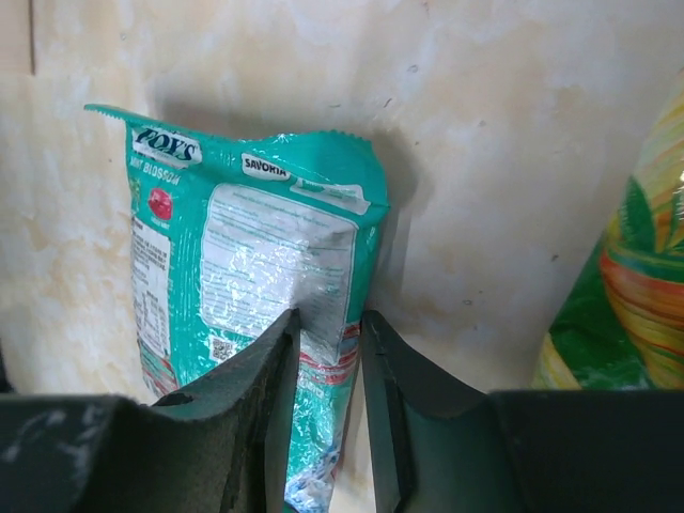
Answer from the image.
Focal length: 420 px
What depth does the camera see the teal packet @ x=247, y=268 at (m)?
Estimated at 0.144 metres.
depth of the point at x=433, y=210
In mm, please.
Roughly 128 millimetres from the viewpoint.
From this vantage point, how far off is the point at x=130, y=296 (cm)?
Close to 25.4 centimetres.
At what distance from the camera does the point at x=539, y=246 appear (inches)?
Somewhere near 4.5 inches.
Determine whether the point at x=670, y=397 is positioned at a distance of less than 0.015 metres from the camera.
no
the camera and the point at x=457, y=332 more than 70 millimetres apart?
yes
